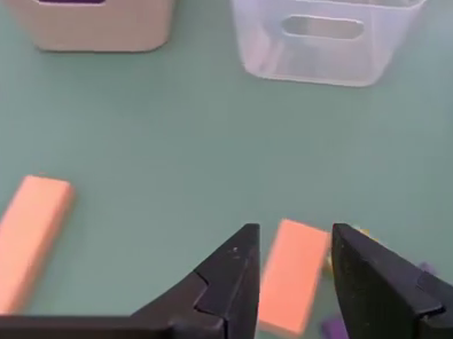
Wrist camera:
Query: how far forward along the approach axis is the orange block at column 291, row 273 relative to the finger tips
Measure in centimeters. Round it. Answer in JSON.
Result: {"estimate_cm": 8}
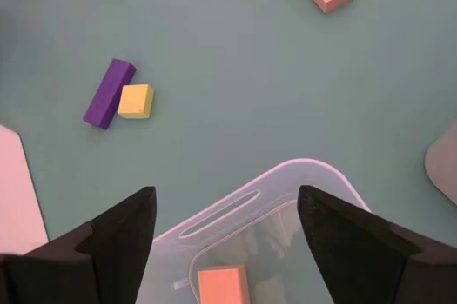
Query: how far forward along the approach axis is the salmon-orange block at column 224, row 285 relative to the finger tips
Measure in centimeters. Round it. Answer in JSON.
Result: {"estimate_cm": 5}
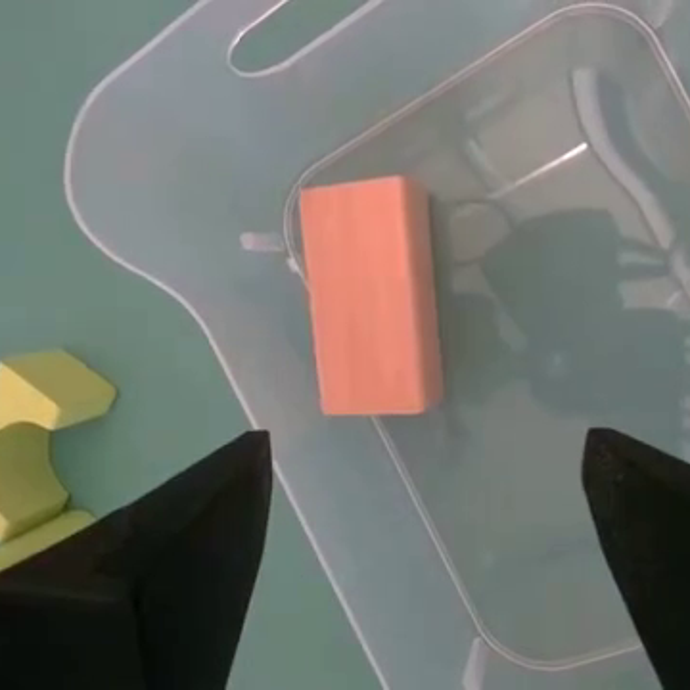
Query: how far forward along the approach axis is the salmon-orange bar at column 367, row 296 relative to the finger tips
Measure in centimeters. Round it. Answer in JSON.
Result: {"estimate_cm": 6}
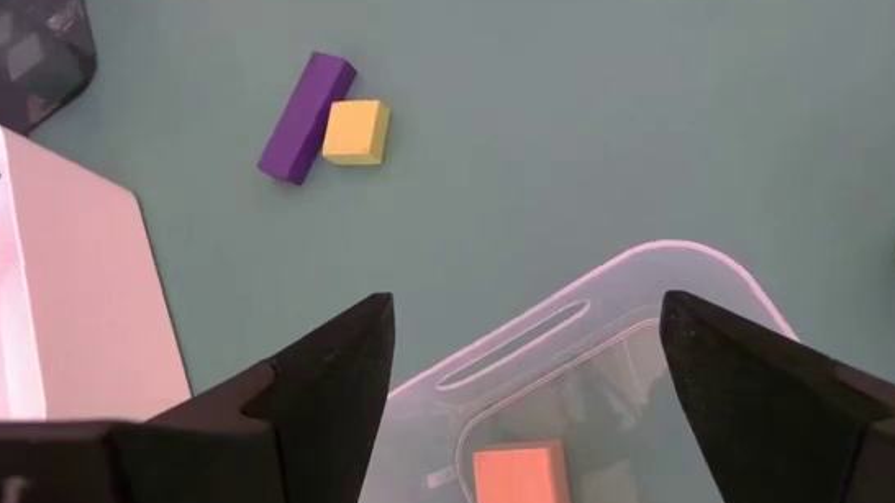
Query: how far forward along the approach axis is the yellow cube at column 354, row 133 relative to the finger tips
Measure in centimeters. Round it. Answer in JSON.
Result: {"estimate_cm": 19}
